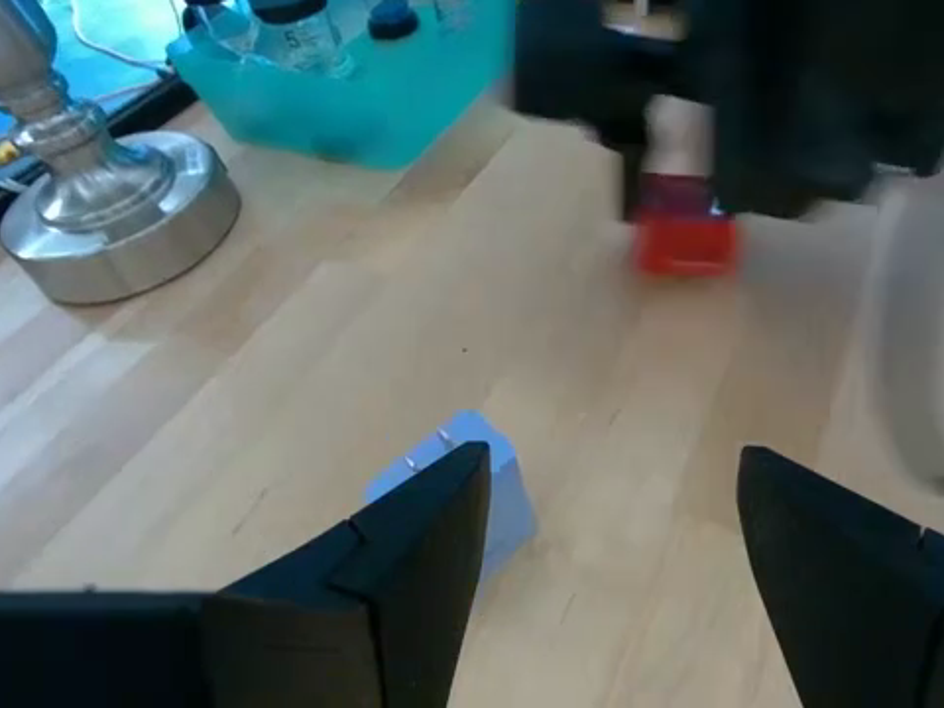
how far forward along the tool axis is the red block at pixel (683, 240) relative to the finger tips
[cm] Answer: around 21.4 cm
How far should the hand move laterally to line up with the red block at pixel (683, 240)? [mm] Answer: right 52 mm
